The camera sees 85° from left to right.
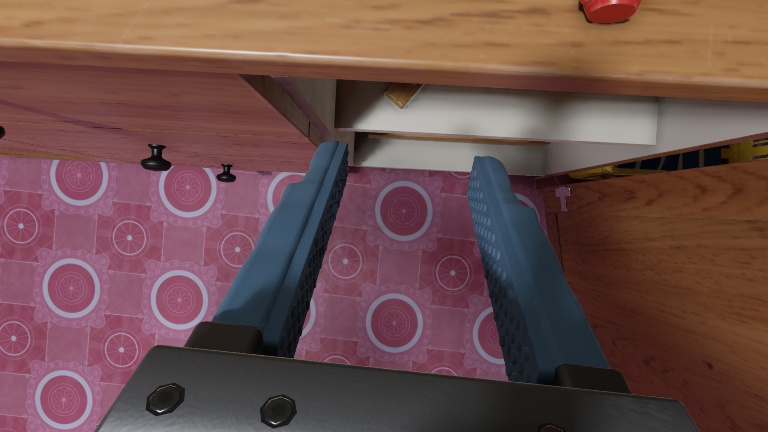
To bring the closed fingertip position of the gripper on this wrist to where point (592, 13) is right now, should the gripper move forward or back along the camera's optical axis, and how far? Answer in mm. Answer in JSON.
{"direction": "back", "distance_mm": 25}

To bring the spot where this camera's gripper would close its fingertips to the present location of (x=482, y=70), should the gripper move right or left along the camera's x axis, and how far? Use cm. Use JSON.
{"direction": "right", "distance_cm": 2.6}

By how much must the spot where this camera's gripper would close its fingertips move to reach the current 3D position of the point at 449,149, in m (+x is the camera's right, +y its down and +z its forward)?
(0.125, -0.118, 0.694)

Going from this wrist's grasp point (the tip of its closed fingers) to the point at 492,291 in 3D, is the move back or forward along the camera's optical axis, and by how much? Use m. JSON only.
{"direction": "back", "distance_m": 0.052}

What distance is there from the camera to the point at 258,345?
7.6 centimetres

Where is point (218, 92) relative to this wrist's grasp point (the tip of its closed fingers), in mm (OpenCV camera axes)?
(-108, -54, 81)

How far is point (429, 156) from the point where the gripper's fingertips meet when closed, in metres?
0.707

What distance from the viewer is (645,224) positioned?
21.66 inches

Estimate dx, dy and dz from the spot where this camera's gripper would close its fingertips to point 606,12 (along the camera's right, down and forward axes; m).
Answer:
(0.065, -0.049, -0.026)

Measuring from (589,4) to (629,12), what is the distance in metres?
0.013

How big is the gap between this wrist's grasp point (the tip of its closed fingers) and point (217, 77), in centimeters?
12.1

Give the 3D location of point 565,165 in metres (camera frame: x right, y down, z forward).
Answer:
(0.336, -0.093, 0.771)

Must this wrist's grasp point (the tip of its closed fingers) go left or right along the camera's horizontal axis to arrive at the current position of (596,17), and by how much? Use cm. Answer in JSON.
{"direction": "right", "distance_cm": 6.4}

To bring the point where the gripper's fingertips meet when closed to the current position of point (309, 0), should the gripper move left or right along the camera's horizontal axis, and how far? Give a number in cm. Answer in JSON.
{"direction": "left", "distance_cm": 3.7}

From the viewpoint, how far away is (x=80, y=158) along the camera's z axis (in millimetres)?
820

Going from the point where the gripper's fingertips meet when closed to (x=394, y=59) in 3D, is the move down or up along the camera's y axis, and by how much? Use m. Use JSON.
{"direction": "up", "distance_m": 0.037}

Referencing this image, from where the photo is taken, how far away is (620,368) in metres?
0.658

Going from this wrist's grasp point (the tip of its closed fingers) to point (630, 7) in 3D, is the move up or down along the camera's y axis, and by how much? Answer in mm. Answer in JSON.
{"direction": "up", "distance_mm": 49}
